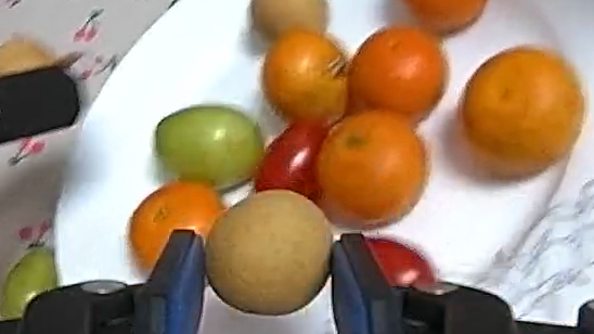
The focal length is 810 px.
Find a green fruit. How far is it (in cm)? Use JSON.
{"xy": [204, 142], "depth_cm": 25.0}
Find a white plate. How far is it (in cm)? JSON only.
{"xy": [553, 240], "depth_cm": 19.4}
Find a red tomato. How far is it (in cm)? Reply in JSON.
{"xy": [287, 166], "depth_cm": 23.9}
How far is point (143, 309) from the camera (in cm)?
10.5
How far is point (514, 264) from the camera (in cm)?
19.6
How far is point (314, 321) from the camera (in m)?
0.22
